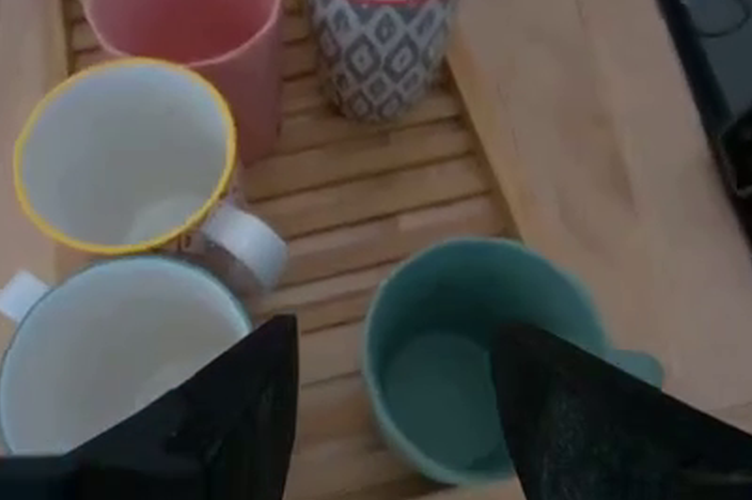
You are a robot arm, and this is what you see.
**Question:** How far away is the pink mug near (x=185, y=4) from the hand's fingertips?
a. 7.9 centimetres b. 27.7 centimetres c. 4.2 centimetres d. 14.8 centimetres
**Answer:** b

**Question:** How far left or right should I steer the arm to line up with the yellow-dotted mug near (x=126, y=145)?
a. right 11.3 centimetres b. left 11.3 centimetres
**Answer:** b

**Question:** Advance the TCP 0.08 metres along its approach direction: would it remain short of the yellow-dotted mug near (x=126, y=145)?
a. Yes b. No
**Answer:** a

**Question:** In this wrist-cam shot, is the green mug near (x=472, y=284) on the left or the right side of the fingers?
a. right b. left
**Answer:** a

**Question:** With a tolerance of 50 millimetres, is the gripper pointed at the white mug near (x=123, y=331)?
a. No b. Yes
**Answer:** a

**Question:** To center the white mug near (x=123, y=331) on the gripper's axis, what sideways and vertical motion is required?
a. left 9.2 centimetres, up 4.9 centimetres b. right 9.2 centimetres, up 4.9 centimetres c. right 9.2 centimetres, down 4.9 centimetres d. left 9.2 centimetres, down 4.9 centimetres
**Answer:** d

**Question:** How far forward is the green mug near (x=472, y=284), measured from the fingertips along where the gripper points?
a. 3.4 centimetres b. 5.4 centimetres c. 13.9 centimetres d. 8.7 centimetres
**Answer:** c

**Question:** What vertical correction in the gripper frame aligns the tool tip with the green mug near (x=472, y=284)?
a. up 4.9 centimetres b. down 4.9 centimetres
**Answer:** b

